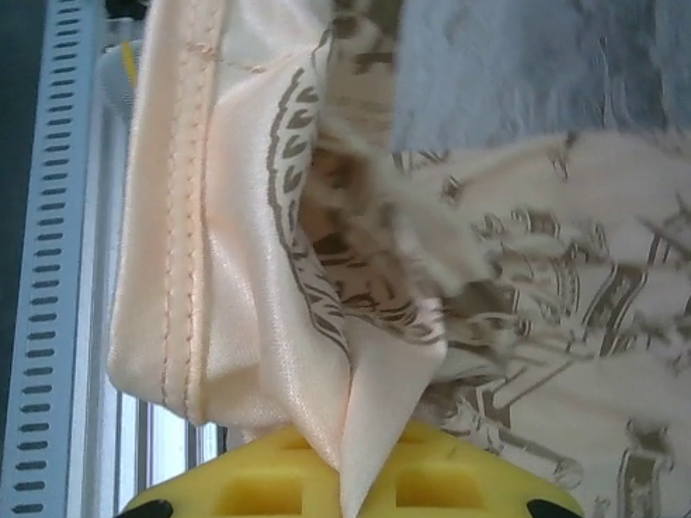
Q1. Judging from the image, how far is point (620, 142) from the t-shirt at (566, 303)? Say it as you would aloud.
A1. Twelve centimetres

Q2. How far apart, point to point, are point (318, 378) and point (573, 68)? Say it as you would aloud.
A2. Thirty-seven centimetres

Q3. For the log: distance between point (65, 483) and point (485, 25)? Say it as you would aloud.
A3. Forty centimetres

Q4. So how far away from us is point (485, 25) in this picture? Say it as you would aloud.
A4. Thirty-nine centimetres

Q5. Tell me how far into the scene point (65, 483) sits, measured from the camera. Say it as you would aloud.
A5. Thirty-two centimetres

Q6. Is the camera closer to point (264, 65) than to point (620, 142)?
A6. Yes

Q7. Is the gap between the camera and the t-shirt at (566, 303) smaller than 60 centimetres?
A7. Yes

